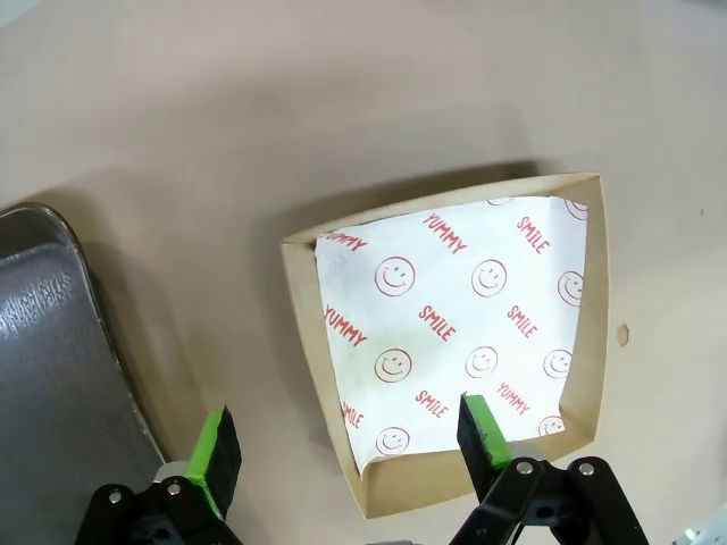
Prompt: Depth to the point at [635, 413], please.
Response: 22.6 cm

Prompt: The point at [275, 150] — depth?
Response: 15.8 cm

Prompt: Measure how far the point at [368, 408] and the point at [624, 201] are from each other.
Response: 16.9 cm

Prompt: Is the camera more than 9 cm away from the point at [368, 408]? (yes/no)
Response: yes

